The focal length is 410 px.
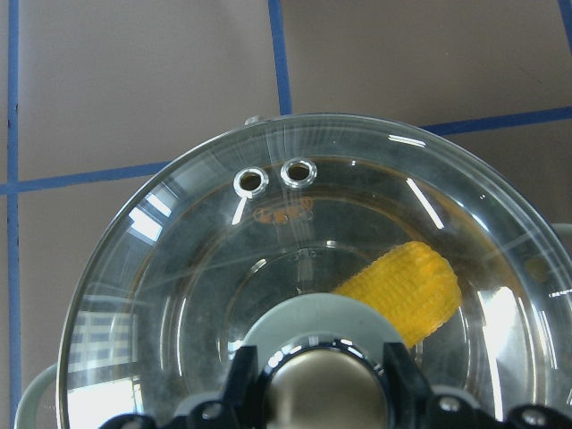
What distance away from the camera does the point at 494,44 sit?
13.08 inches

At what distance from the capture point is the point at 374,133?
0.682 feet

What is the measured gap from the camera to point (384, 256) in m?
0.237

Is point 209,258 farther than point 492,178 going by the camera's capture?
Yes

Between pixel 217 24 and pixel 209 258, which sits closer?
pixel 209 258

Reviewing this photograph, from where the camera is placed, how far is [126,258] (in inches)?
8.29

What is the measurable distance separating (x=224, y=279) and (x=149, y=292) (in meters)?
0.042

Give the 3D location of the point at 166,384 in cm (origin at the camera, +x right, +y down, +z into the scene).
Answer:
(-6.8, 9.4, 22.5)

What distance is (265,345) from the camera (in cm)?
15.0

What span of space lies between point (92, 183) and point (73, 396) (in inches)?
7.79

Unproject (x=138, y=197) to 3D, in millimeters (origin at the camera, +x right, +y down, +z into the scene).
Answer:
(-77, -7, 209)

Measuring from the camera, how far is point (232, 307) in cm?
24.4

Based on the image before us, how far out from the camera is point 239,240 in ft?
0.778

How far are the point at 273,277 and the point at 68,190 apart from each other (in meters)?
0.210

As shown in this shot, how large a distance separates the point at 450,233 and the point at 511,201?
37 millimetres

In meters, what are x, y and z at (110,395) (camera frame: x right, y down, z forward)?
(-0.090, 0.092, 0.205)

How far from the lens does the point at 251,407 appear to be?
123mm

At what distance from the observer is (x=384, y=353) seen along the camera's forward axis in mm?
141

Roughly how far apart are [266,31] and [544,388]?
1.042 feet

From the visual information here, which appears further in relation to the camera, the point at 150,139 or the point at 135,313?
the point at 150,139

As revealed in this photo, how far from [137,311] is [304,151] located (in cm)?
12.2

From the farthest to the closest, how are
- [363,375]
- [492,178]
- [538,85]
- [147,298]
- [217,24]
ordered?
[217,24]
[538,85]
[147,298]
[492,178]
[363,375]

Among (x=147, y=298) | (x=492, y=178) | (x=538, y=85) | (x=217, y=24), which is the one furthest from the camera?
(x=217, y=24)
